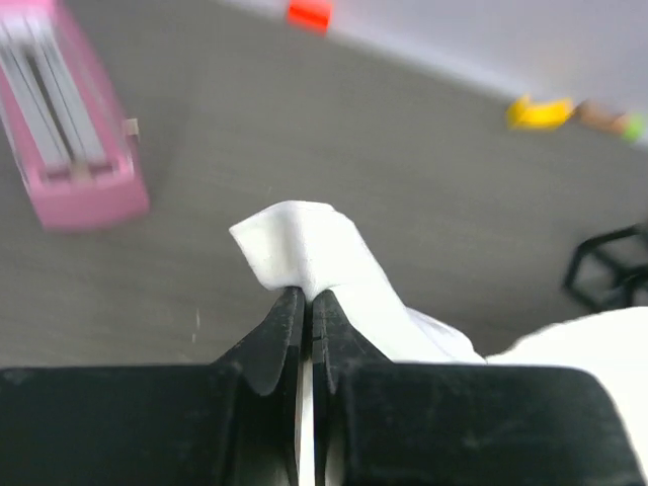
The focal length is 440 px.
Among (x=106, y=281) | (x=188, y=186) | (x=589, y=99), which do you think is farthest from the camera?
(x=589, y=99)

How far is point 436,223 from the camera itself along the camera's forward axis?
492mm

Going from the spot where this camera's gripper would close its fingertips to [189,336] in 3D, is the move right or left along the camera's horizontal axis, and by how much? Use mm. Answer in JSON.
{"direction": "left", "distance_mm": 112}

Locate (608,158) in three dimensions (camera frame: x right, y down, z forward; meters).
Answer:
(0.389, -0.116, 0.603)

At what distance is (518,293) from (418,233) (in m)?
0.135

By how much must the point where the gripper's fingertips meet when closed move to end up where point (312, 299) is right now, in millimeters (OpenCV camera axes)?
(3, -2, -15)

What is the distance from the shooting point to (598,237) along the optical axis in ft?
1.727

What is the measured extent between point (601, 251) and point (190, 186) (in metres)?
0.487

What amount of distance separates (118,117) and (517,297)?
0.436m

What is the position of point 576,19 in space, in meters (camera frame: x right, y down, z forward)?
(0.290, -0.256, 0.505)

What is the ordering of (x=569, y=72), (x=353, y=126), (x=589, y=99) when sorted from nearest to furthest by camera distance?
(x=353, y=126) < (x=569, y=72) < (x=589, y=99)

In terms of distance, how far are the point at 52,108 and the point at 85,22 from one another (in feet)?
0.794

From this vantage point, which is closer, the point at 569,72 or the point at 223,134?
the point at 223,134

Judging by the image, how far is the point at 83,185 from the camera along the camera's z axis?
0.333 meters

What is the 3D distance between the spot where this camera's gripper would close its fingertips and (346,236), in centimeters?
2.6

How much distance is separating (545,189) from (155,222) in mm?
462

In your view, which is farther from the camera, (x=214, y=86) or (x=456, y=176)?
(x=456, y=176)

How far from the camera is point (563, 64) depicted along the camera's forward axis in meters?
0.564

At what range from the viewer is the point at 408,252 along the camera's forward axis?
0.471 metres

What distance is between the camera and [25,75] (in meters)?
0.242

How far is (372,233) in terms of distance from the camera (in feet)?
1.525

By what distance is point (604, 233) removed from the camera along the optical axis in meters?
0.553

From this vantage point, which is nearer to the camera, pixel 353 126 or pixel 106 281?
pixel 106 281

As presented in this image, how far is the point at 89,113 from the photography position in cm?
28.5

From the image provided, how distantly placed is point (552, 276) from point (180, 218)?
0.421 m

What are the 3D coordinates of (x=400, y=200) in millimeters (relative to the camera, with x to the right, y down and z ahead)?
(84, -46, 487)

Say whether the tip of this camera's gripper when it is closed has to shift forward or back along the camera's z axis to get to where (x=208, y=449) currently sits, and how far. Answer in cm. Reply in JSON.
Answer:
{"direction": "back", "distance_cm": 11.8}
